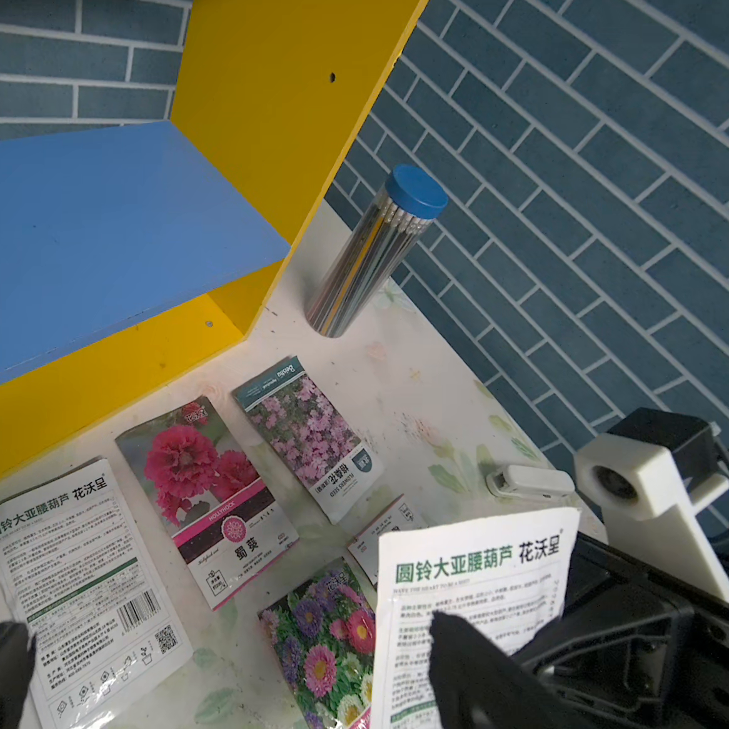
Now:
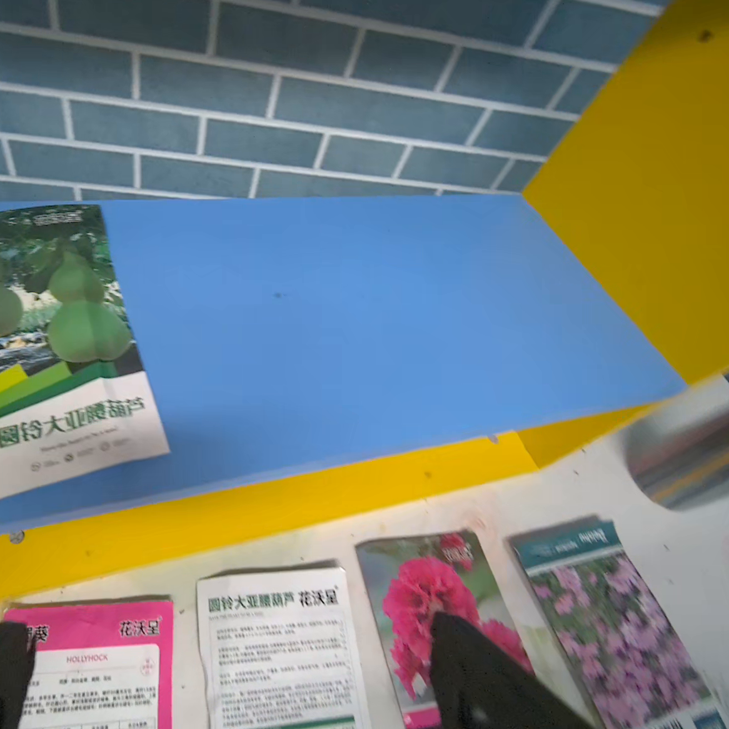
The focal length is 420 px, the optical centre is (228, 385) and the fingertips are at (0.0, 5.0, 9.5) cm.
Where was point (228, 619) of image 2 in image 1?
[11, 536]
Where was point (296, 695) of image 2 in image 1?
[85, 564]
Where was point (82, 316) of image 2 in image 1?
out of view
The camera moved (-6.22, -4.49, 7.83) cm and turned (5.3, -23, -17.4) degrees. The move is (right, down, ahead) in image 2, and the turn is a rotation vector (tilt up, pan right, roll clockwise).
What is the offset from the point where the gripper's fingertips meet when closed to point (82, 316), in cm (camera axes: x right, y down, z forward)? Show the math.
Match in image 1: out of view, so can't triangulate
Depth ≈ 22.6 cm
Right of the camera ≈ -7.9 cm
Down from the camera ≈ -3.5 cm
Offset = (right, down, depth) - fingertips = (-7.9, -3.5, 22.6) - (0.0, 5.0, 9.5) = (-7.9, -8.5, 13.1) cm
Between the fingers? no
